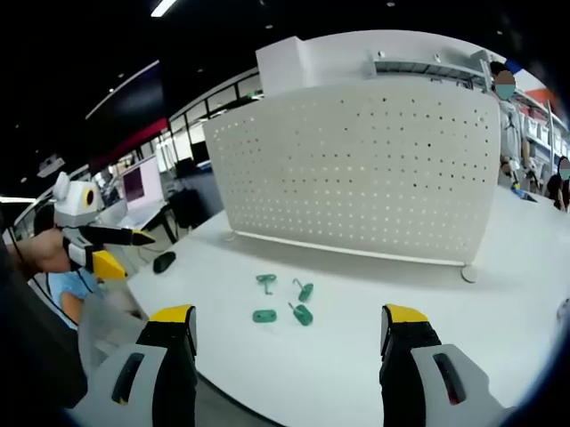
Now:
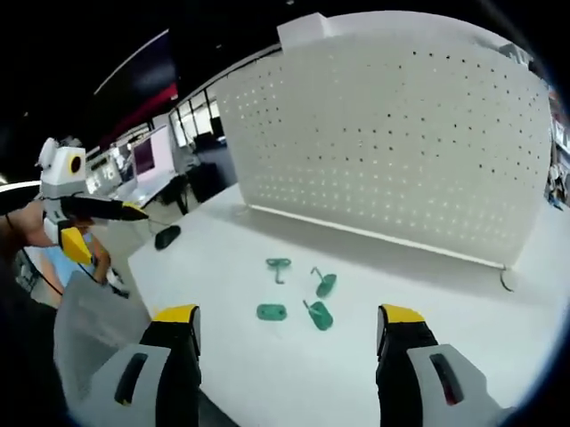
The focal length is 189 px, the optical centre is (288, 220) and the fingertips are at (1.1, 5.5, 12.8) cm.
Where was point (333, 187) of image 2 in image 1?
[306, 214]
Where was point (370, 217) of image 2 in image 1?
[338, 236]
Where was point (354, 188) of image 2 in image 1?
[323, 214]
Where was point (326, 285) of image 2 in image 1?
[305, 292]
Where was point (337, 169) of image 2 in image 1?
[309, 200]
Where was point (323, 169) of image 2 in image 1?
[297, 200]
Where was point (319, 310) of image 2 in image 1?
[301, 310]
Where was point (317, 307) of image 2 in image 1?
[300, 308]
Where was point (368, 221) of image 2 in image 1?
[336, 240]
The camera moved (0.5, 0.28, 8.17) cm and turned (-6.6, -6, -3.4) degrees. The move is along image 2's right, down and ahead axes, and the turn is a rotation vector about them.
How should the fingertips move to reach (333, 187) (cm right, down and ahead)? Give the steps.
Match in image 1: (306, 214)
Lens distortion: small
With the camera's turn undone = (306, 214) rotated by (6.6, 6, 3.4) degrees = (328, 193)
Parallax in y = 193 - 187 = 6 px, too small to triangulate
Depth ~ 34.9 cm
Right of the camera ~ 8.6 cm
Down from the camera ~ -6.3 cm
From the fingertips = (right, down, depth) - fingertips = (8.6, -6.3, 34.9) - (1.1, 5.5, 12.8) = (7.5, -11.8, 22.1) cm
Between the fingers? no
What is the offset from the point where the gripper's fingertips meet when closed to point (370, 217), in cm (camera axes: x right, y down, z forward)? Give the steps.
Match in image 1: (338, 236)
Lens distortion: too large to triangulate
Depth ~ 33.4 cm
Right of the camera ~ 15.4 cm
Down from the camera ~ -0.5 cm
From the fingertips = (right, down, depth) - fingertips = (15.4, -0.5, 33.4) - (1.1, 5.5, 12.8) = (14.3, -6.0, 20.6) cm
Between the fingers? no
